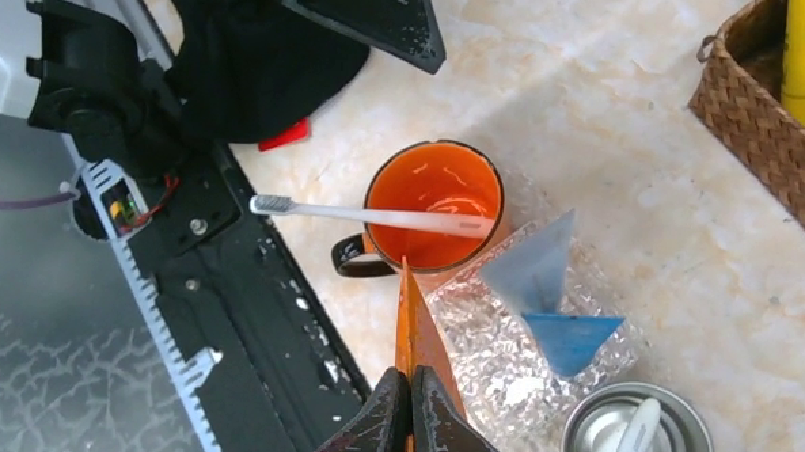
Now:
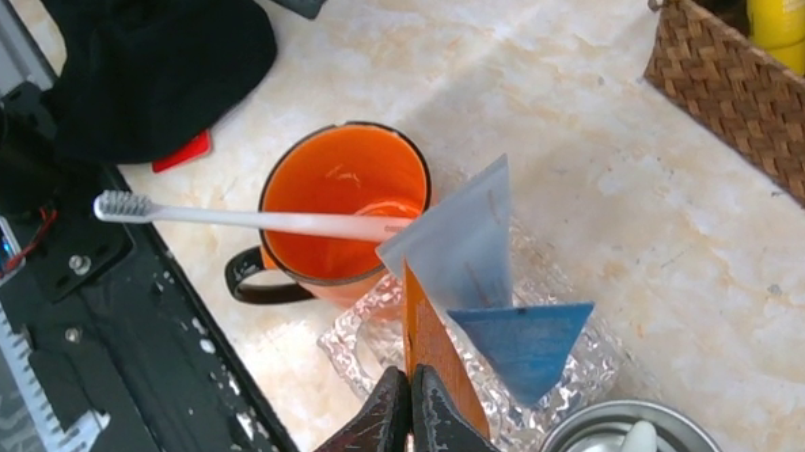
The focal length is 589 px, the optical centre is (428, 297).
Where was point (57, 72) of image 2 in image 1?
[175, 51]
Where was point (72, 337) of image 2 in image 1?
[191, 286]
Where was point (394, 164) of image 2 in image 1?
[473, 174]
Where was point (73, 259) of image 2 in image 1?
[194, 222]
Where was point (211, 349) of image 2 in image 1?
[304, 306]
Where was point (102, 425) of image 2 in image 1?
[216, 360]
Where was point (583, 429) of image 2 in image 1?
[605, 399]
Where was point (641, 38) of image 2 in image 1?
[690, 69]
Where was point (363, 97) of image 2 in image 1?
[443, 99]
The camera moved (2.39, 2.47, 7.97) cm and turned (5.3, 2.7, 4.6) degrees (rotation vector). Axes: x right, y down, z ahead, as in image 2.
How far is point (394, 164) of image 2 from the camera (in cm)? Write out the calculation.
Match in image 1: (473, 174)
Lens distortion: small
Without the rotation = (473, 174) rotated by (-5.3, -2.7, -4.6) degrees = (437, 228)
Parallax in y = 228 − 164 = 64 px
Pixels from centre = 228 − 297 = -69 px
Depth = (focal length × move down − pixels from centre × move ahead) / parallax = (589 × 2.47 − (-69) × 7.97) / 64 = (1454.83 − (-549.93)) / 64 = 2004.76 / 64 = 31.3 cm
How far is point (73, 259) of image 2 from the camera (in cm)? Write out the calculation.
Match in image 1: (194, 222)
Lens distortion: small
Without the rotation = (194, 222) rotated by (-5.3, -2.7, -4.6) degrees = (160, 296)
Parallax in x = 160 − 73 = 87 px
Pixels from centre = 160 − 428 = -268 px
Depth = (focal length × move right − pixels from centre × move ahead) / parallax = (589 × 2.39 − (-268) × 7.97) / 87 = (1407.71 − (-2135.96)) / 87 = 3543.67 / 87 = 40.7 cm
